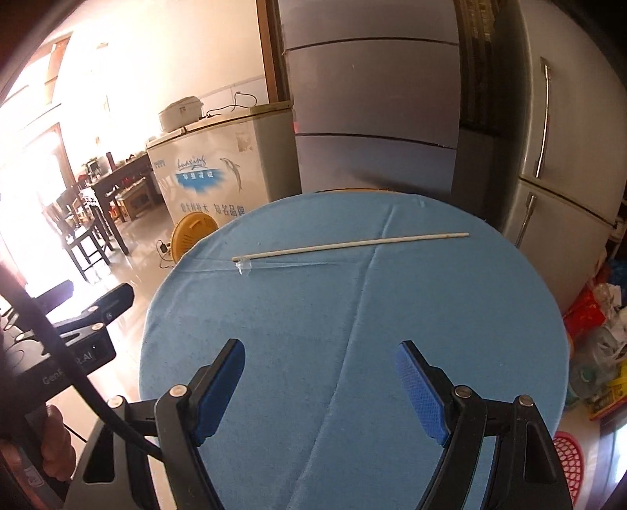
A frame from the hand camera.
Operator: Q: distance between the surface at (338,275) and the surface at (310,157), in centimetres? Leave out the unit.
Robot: 57.6
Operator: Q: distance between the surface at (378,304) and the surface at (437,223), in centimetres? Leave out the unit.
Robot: 32.1
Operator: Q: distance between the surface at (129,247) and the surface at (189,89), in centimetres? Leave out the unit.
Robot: 167.7
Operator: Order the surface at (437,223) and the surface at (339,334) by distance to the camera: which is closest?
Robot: surface at (339,334)
